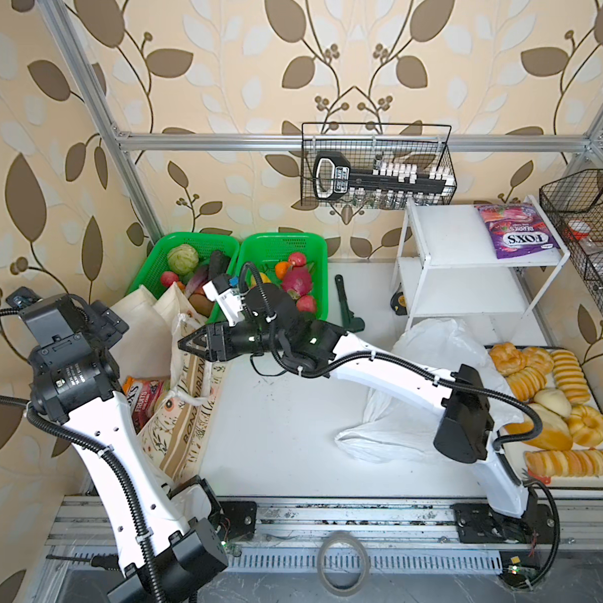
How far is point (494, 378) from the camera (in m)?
0.870
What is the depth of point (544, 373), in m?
0.930
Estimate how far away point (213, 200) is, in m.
1.088
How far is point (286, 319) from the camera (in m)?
0.566
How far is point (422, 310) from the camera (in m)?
0.894
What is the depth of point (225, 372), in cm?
97.1
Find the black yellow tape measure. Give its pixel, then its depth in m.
(397, 306), 1.073 m
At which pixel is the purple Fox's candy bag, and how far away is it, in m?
(516, 229), 0.788 m
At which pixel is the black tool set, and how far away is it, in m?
(333, 176), 0.849 m
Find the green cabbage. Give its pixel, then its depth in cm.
(183, 259), 111.9 cm
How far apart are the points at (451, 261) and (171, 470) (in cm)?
68.5
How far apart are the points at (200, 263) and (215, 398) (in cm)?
45.7
